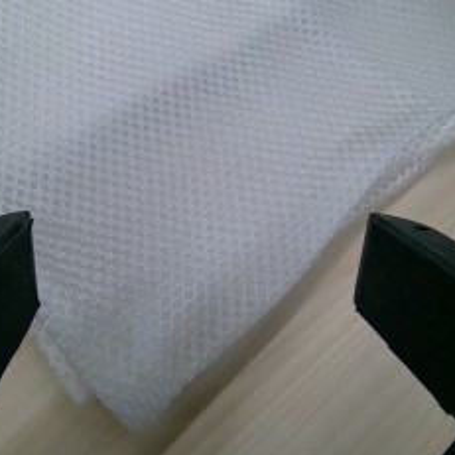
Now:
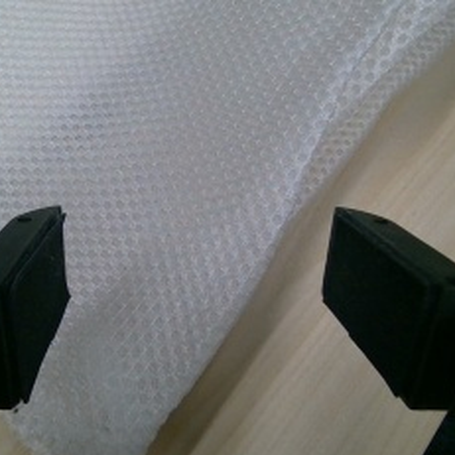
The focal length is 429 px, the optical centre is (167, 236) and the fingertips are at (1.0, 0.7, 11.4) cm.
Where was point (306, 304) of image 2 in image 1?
[337, 312]
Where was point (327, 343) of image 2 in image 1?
[354, 349]
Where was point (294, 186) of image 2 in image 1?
[348, 205]
